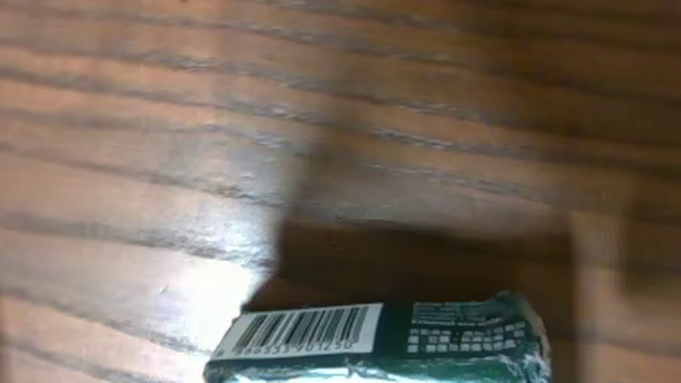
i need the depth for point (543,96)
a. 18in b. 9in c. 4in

c

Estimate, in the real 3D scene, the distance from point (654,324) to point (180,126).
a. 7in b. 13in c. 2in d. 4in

d

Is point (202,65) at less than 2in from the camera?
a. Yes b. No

b

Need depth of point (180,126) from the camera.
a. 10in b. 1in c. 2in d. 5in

d

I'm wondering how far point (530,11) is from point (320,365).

3in

